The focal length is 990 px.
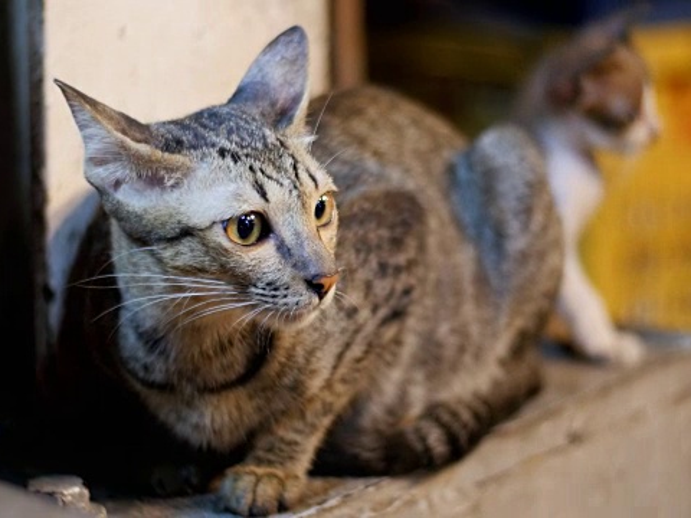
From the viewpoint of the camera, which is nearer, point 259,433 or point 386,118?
point 259,433

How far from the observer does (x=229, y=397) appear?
1358mm

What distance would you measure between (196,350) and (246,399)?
4.7 inches

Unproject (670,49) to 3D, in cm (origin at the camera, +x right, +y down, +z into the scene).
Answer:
(127, -82, 383)

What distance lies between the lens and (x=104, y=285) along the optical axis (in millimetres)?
1405

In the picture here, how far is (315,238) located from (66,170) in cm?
55

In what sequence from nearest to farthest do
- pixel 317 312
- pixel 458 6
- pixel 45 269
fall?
pixel 317 312 → pixel 45 269 → pixel 458 6

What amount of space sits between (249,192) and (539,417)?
0.83 metres

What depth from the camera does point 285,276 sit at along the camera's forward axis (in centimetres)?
118

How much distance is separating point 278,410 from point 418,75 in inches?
91.1

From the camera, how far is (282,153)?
1251mm

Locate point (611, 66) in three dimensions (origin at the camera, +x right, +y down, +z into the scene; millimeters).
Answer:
(632, -457, 2334)

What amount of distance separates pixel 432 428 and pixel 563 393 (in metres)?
0.46

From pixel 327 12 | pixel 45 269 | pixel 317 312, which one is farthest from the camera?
pixel 327 12

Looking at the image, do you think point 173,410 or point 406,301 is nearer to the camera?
point 173,410

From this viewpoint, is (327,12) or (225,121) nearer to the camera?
(225,121)

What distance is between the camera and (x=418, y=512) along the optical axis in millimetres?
1464

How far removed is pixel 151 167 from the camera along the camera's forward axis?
3.83ft

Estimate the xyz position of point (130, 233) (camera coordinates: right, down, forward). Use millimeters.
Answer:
(-263, -31, 1221)

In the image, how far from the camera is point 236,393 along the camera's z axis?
1.36 m

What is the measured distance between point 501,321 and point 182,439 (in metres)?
0.75

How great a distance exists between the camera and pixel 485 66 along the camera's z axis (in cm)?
370

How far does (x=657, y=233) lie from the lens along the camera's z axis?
156 inches
